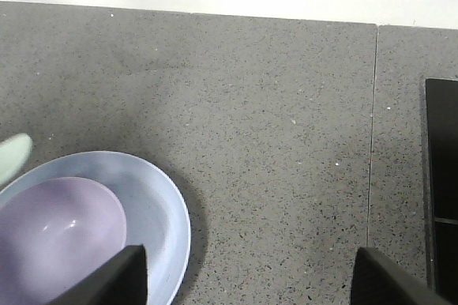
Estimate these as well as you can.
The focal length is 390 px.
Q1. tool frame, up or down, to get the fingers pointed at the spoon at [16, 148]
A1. down

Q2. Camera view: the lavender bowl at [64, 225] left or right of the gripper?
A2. left

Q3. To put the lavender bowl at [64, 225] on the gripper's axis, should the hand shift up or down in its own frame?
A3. down

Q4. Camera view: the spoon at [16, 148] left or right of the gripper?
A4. left

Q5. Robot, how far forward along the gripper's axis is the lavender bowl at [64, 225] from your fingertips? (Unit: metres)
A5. 0.255m

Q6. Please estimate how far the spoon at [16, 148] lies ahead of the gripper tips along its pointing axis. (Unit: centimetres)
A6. 34.8cm

